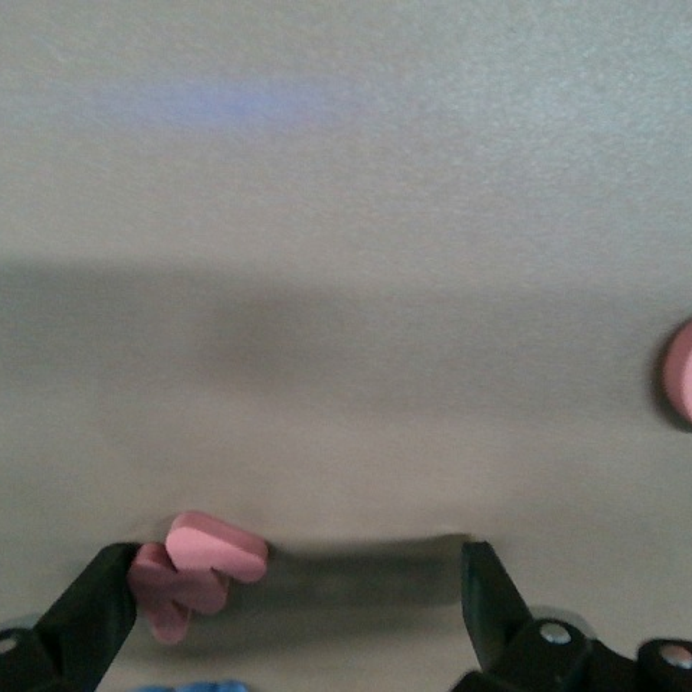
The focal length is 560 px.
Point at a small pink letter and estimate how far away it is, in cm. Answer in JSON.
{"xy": [193, 573], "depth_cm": 13.8}
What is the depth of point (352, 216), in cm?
12.7
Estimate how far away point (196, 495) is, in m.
0.14
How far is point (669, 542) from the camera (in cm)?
15.0
